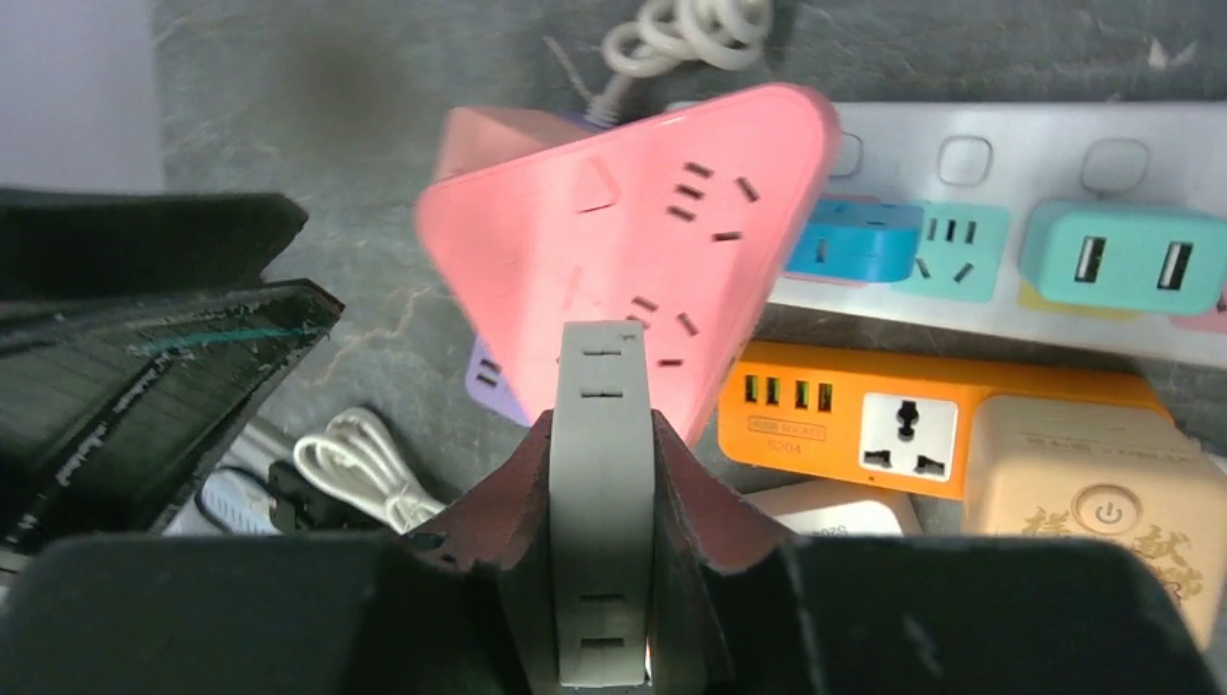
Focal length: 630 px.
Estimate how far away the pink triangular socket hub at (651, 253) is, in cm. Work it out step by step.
Actual size: about 9.2 cm
Endpoints: (614, 130), (703, 427)
Size in the image = sqrt((703 - 614)^2 + (427 - 130)^2) = 310 px
Depth = focal length * actual size / size in the image = 630 * 9.2 / 310 = 18.7 cm
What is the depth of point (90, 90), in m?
0.489
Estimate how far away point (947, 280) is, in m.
0.226
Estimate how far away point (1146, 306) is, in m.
0.165
